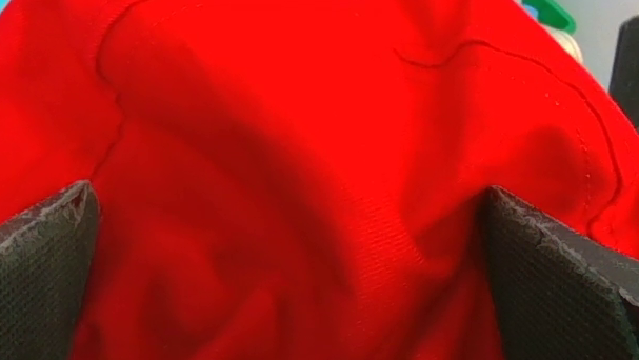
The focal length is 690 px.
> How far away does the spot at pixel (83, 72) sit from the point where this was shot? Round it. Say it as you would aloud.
six inches
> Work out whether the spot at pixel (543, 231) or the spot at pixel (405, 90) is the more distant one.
the spot at pixel (405, 90)
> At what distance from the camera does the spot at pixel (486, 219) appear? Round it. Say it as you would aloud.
six inches
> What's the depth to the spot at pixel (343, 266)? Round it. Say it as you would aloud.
five inches
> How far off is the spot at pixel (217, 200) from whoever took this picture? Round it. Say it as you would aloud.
five inches
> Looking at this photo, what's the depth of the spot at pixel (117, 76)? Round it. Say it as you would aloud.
five inches
